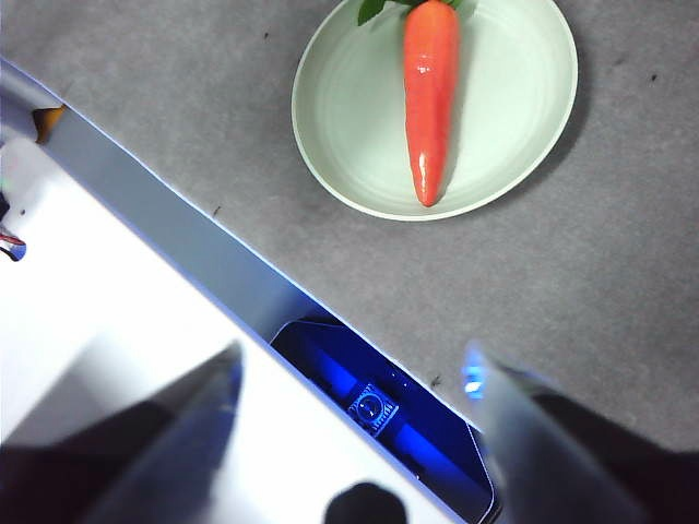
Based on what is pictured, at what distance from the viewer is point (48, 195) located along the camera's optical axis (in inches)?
18.98

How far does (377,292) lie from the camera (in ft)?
1.142

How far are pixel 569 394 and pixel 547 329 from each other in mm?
41

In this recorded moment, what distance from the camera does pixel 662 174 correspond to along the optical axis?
0.311 m

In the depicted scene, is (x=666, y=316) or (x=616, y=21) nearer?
(x=666, y=316)

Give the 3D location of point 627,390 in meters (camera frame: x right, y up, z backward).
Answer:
(0.159, -0.077, -0.292)

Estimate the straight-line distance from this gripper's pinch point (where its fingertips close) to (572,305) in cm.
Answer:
22.2

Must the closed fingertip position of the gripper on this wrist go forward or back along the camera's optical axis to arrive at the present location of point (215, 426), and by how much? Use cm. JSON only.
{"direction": "back", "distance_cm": 2.6}

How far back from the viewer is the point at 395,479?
1.054ft

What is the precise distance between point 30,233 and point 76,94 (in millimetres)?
138

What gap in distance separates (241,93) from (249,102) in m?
0.012

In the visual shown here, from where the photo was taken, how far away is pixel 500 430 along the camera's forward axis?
0.109 m

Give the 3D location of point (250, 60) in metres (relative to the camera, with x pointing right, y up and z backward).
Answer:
(-0.091, 0.170, -0.420)

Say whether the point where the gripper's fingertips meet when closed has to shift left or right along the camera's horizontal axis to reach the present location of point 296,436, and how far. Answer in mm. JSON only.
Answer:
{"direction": "left", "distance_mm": 43}

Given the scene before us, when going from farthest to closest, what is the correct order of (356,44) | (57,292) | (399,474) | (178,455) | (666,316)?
(57,292) → (356,44) → (399,474) → (666,316) → (178,455)

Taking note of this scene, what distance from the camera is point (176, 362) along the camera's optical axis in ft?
1.308

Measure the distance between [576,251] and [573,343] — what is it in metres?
0.058

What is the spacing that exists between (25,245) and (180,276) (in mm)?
181

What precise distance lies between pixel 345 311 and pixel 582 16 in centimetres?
26.7

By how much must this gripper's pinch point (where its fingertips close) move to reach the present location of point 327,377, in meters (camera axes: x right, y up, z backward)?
(-0.059, -0.198, -0.809)

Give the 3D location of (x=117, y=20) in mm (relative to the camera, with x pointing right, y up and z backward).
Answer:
(-230, 230, -473)

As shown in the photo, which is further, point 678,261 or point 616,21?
point 616,21

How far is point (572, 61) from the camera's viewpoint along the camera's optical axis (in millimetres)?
316

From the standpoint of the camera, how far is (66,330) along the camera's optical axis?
0.417 meters

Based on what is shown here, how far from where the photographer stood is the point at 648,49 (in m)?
0.330

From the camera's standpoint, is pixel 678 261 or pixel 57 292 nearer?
pixel 678 261

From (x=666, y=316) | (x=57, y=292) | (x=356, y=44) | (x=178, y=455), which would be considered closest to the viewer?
(x=178, y=455)
